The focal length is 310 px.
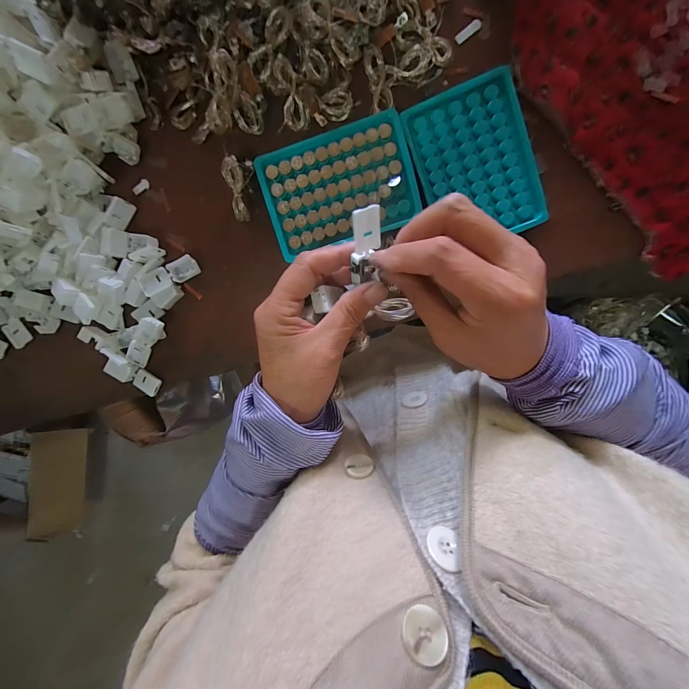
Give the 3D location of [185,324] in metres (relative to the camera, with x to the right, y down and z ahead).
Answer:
(-0.166, -0.021, 0.324)

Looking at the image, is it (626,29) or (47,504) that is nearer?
(626,29)

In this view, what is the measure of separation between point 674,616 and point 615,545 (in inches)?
1.14

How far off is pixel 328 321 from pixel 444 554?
161 mm

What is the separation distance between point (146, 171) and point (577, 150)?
0.40 meters

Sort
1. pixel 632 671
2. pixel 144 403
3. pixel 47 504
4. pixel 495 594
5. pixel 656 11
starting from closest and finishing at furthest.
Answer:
pixel 632 671 → pixel 495 594 → pixel 656 11 → pixel 144 403 → pixel 47 504

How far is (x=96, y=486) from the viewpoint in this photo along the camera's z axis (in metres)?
1.22

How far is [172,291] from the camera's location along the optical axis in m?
0.31

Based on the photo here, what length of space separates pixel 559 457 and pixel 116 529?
1.80 m

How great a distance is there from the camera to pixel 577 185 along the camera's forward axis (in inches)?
11.13

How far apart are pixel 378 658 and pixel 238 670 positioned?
7.2 centimetres

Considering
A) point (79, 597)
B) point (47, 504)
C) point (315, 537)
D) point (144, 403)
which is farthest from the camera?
point (79, 597)

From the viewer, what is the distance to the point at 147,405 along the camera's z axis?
86.3 centimetres

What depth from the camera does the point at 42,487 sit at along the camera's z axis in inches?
41.78

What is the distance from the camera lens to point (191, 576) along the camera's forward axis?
10.82 inches

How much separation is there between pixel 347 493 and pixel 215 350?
0.665 feet

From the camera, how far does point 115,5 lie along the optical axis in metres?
0.25

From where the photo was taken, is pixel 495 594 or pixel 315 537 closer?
pixel 495 594

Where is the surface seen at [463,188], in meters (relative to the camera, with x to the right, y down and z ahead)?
(0.109, -0.143, 0.284)

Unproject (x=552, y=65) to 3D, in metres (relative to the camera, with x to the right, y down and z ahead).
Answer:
(0.177, -0.237, 0.264)

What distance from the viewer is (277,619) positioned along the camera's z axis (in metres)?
0.17

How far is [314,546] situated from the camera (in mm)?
199

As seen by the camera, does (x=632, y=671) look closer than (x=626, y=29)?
Yes
